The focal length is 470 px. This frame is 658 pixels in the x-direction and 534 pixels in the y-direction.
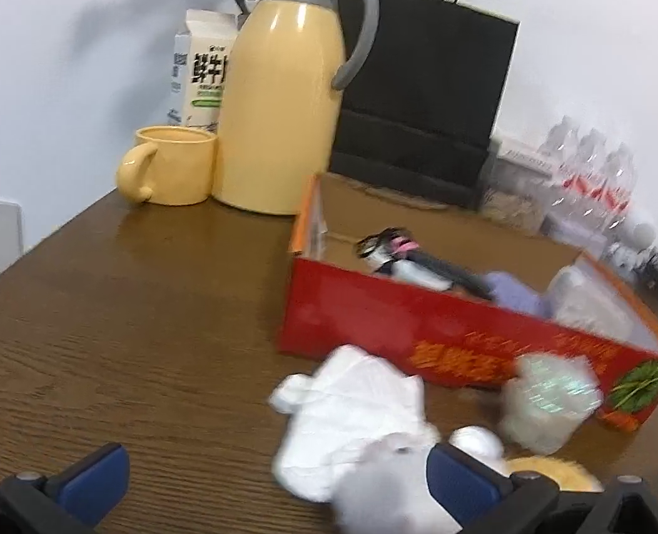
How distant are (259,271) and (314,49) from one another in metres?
0.26

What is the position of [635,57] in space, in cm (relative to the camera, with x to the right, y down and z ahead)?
(56.0, -39.8, 65.0)

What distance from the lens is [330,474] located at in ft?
0.66

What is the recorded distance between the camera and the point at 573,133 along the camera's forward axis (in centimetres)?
69.6

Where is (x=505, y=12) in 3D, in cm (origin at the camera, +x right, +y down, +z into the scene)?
(29.5, -42.6, 64.9)

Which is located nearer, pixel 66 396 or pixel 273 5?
pixel 66 396

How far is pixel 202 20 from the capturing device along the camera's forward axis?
53.9cm

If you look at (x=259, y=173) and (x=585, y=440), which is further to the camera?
(x=259, y=173)

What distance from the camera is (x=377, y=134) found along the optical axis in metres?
0.64

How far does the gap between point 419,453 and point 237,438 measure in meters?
0.10

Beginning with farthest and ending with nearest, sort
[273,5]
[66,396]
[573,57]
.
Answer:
[573,57]
[273,5]
[66,396]

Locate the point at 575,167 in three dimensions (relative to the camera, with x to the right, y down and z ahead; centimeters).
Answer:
(42.0, -18.1, 70.7)

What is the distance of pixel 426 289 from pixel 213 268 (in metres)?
0.20

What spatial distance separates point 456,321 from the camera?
0.28 m

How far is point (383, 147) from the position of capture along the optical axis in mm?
645

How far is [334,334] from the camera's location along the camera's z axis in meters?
0.29

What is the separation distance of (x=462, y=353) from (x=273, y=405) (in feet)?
0.42

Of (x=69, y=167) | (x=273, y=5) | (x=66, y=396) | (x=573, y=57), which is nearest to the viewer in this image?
(x=66, y=396)

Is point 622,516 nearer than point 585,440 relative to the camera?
Yes

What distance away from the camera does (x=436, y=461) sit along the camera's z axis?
126 mm

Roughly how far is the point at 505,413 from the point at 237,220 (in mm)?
340

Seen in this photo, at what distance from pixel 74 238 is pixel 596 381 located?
460 mm

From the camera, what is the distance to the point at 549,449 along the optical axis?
25.8 centimetres
